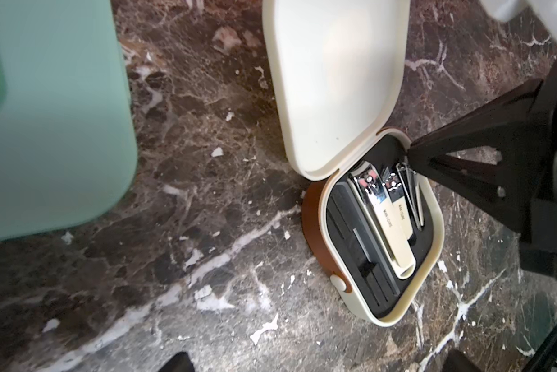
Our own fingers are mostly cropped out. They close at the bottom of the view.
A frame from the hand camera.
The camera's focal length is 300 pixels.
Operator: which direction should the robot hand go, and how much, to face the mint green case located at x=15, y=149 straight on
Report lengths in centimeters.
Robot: left by 9.3, then up by 5.8
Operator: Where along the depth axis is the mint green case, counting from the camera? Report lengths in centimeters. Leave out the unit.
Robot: 9.4
